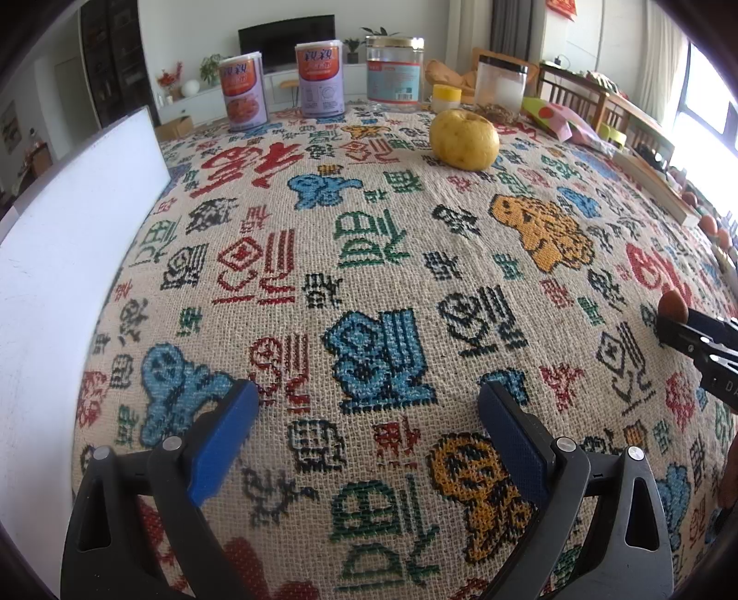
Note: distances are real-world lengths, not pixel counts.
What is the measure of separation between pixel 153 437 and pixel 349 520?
96 mm

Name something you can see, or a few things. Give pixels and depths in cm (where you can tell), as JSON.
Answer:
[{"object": "white box wall", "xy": [69, 258]}, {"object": "yellow pear-like fruit", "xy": [464, 138], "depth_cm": 20.3}]

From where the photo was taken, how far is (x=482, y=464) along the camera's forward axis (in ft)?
0.31

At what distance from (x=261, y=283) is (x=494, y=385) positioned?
0.13 meters

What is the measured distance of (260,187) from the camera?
216 millimetres

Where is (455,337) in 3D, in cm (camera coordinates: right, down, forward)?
(4.2, 1.5, 12.9)

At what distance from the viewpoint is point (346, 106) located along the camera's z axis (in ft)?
1.22

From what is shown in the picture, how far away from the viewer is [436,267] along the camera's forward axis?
157mm

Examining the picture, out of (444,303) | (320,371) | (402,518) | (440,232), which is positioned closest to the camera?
(402,518)

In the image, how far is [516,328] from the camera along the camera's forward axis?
131mm

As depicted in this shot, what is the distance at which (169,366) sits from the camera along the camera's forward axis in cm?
11.9

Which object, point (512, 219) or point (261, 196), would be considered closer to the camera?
point (512, 219)

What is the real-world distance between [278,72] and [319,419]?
280.0cm

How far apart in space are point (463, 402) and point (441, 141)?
0.709 feet

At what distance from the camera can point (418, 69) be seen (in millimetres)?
300

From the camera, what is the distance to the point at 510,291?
0.15 metres

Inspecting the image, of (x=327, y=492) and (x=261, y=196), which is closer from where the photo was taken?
(x=327, y=492)

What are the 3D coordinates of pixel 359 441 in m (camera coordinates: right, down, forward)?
(-0.002, 0.053, 0.102)
